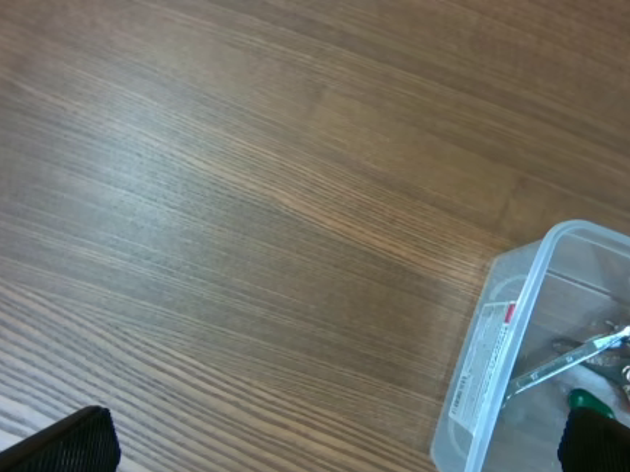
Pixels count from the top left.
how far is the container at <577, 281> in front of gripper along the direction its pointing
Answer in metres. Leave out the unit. 0.245
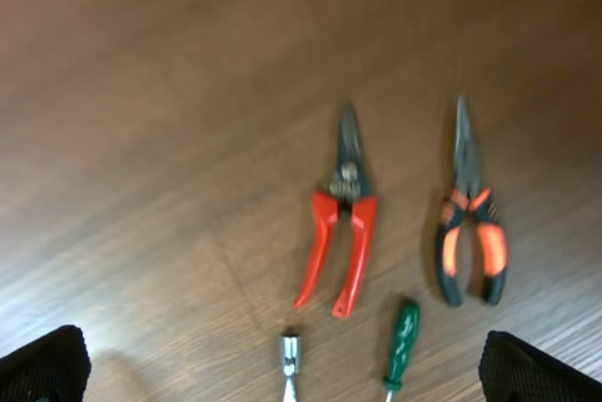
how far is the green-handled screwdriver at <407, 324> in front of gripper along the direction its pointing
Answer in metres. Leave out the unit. 0.176
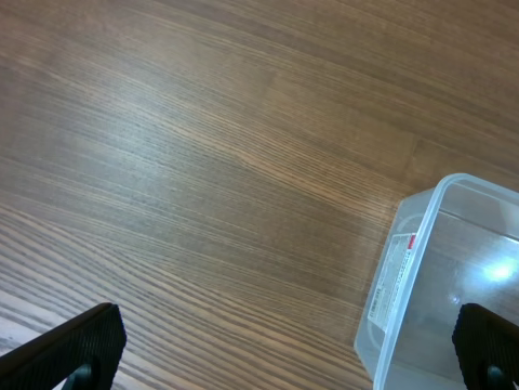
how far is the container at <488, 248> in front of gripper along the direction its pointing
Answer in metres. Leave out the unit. 0.233
